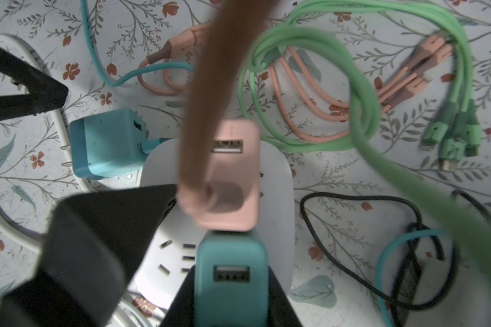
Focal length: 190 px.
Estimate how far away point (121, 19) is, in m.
0.180
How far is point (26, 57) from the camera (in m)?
0.176
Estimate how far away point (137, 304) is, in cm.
14.1
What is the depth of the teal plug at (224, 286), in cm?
6.7
